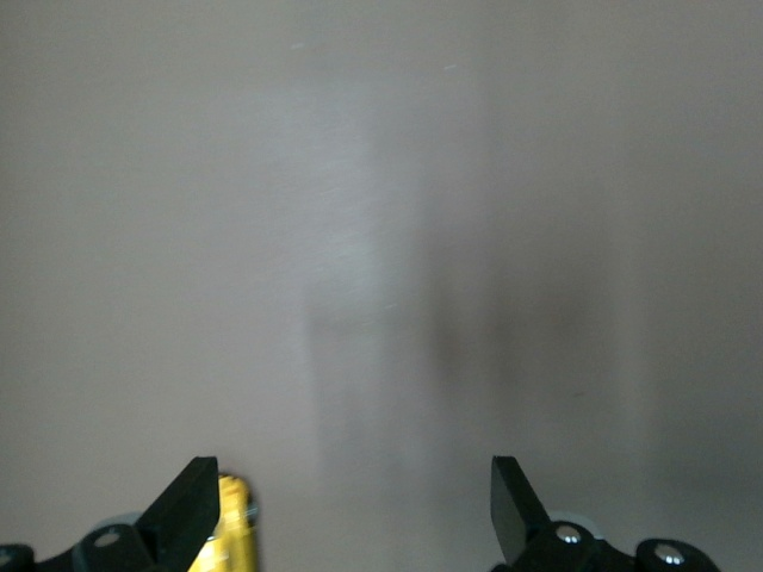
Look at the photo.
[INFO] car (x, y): [233, 526]
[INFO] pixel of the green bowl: green bowl not found
